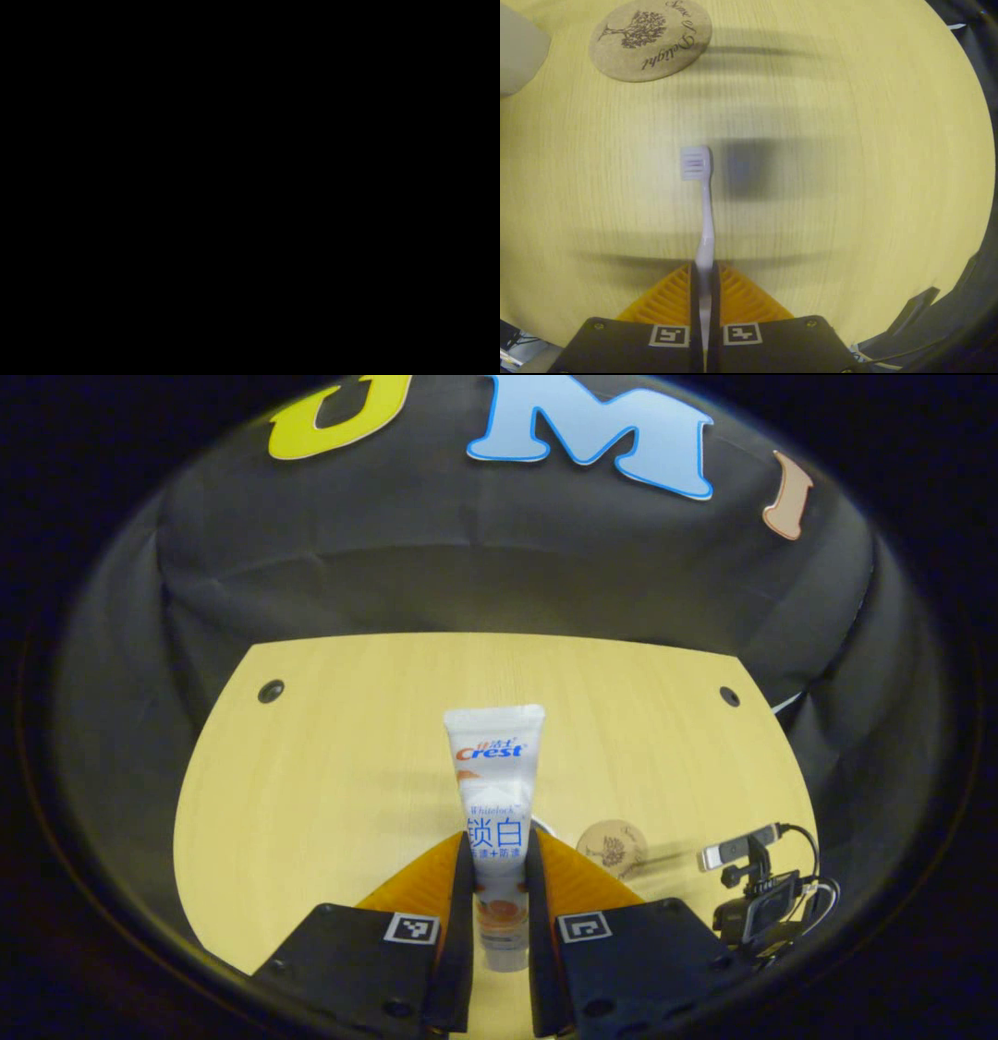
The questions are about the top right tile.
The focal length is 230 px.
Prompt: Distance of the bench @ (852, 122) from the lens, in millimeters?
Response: Depth: 183 millimeters.

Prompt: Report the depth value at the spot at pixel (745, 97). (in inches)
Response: Looks like 6.4 inches.

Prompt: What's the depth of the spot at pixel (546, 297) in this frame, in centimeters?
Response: I'd say 14.6 centimeters.

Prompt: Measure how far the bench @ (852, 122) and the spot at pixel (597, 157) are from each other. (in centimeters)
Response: Roughly 21.0 centimeters.

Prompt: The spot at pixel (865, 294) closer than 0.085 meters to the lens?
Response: No

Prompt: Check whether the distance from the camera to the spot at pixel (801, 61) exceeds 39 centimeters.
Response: No

